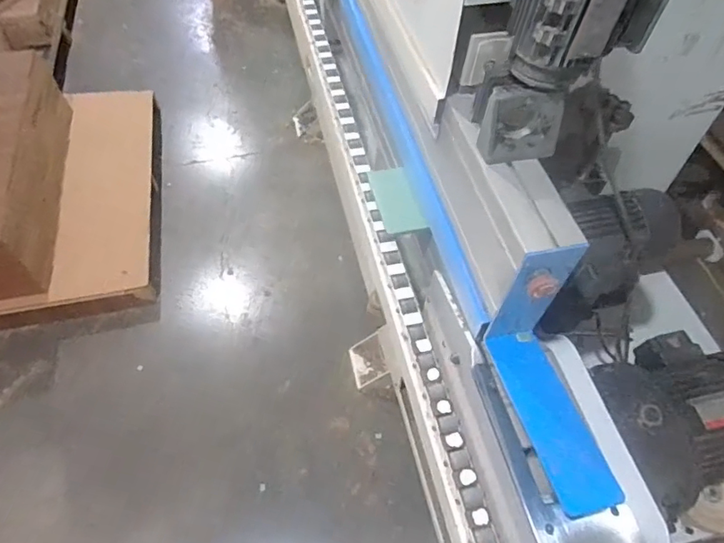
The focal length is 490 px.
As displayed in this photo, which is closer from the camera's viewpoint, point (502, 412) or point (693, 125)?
point (502, 412)

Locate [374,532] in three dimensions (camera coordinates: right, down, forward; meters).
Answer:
(0.036, 0.759, 1.440)

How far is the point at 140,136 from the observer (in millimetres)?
2169

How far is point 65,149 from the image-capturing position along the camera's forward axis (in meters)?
2.088

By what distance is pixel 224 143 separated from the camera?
2410mm

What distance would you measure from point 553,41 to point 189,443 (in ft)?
5.030

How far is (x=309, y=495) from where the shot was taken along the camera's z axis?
152.5 centimetres

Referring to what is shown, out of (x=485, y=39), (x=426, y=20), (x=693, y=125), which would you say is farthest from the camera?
(x=693, y=125)

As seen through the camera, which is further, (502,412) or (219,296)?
(219,296)

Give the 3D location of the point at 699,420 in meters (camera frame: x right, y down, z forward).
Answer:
(0.536, 0.237, 0.785)

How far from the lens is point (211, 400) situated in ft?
5.467

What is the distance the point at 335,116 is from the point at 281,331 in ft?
3.083

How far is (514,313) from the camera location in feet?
2.341

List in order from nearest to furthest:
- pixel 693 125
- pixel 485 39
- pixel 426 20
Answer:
1. pixel 485 39
2. pixel 426 20
3. pixel 693 125

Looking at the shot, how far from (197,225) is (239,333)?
0.548 metres

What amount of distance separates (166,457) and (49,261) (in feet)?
2.609

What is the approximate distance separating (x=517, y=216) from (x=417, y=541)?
1.136 meters

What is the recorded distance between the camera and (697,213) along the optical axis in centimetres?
192.5

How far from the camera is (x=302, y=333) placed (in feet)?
5.914

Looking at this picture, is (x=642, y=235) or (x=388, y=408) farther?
(x=388, y=408)

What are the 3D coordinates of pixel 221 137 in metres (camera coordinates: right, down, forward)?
(-0.691, -0.657, 2.432)

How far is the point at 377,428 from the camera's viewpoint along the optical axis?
1607 millimetres

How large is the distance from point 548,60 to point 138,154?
1.970 metres
